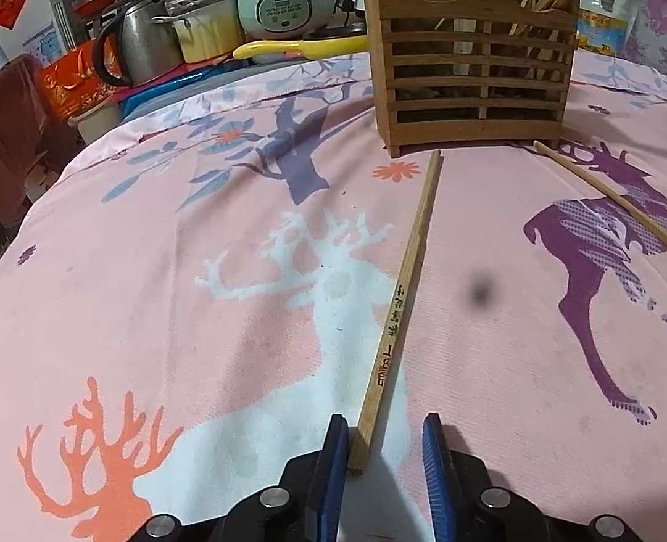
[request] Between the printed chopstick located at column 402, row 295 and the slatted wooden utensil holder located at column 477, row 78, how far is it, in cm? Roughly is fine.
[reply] 17 centimetres.
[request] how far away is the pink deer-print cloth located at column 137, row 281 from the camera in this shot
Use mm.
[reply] 200 millimetres.
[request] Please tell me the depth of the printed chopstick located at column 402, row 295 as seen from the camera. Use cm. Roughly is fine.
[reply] 16 centimetres.
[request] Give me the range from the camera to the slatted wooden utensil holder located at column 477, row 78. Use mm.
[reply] 225 millimetres.
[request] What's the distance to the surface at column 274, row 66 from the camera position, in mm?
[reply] 612 millimetres.
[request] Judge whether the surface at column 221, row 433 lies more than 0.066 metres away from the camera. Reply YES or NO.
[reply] YES.
